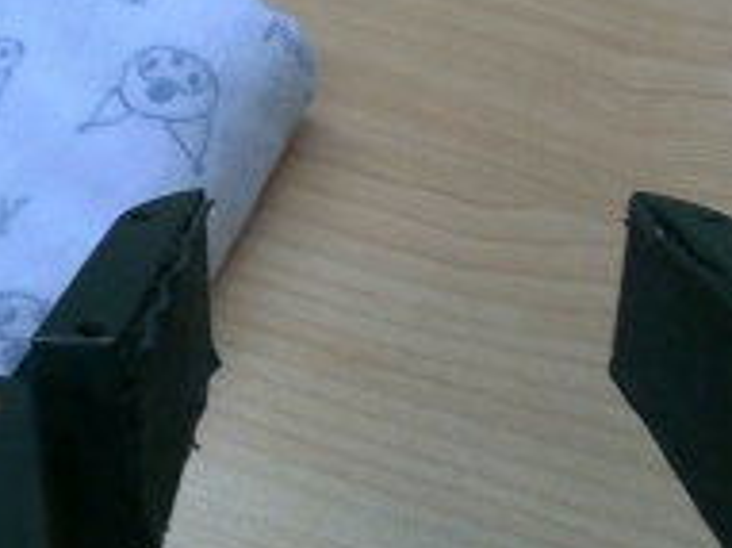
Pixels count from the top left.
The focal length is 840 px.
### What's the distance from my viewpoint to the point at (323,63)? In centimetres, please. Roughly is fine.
approximately 23 centimetres

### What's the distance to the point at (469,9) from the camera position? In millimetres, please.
approximately 238 millimetres

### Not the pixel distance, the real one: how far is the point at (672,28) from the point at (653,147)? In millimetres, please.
approximately 48 millimetres

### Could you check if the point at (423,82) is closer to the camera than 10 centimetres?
no

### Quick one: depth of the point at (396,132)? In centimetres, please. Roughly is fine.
approximately 21 centimetres

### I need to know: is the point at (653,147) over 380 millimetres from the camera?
no

